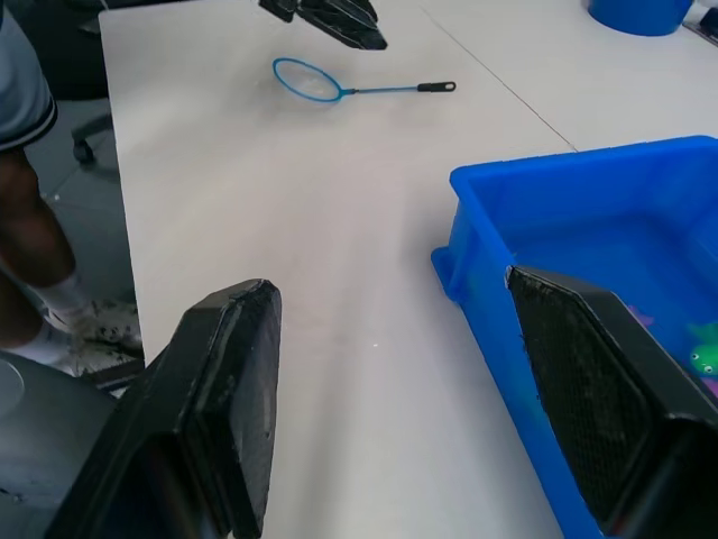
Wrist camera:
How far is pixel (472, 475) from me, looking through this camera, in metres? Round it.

around 0.24 metres

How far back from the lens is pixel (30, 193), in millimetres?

around 779 millimetres

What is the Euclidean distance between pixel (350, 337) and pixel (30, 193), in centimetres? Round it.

around 78 centimetres

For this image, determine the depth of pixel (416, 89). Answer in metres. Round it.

around 0.47 metres

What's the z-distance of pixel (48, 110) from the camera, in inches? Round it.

around 24 inches

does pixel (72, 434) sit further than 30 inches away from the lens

no

